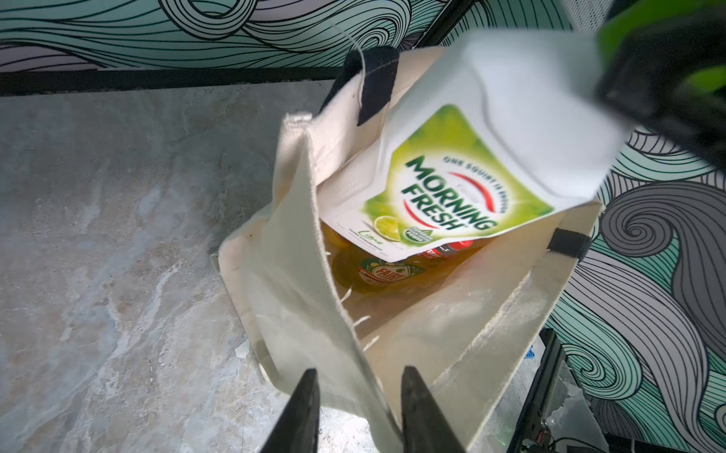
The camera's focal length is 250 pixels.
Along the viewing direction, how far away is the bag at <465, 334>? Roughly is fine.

Roughly 172 millimetres.

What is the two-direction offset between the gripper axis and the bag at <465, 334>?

The gripper should go 72 millimetres right and 48 millimetres down.

